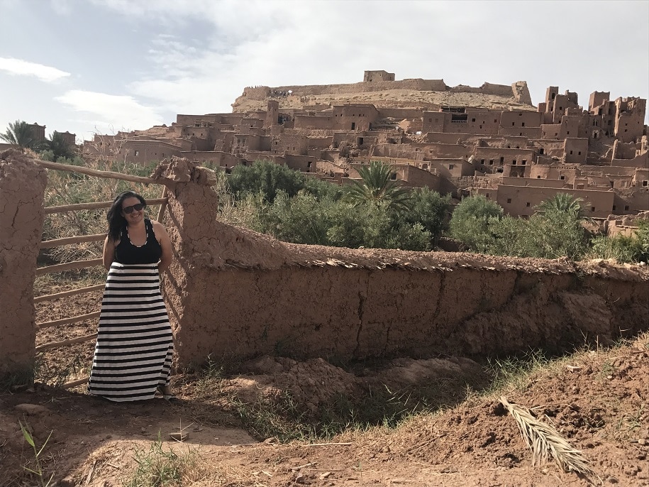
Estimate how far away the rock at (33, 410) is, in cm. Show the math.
Endpoints: (14, 407), (48, 411)
True span ≈ 20.7 cm
Apparent span = √((48 − 14)² + (411 − 407)²) = 34 px
Focal length ≈ 480 px
Depth = focal length × true span ÷ apparent span = 480 × 20.7 ÷ 34 = 292.2 cm
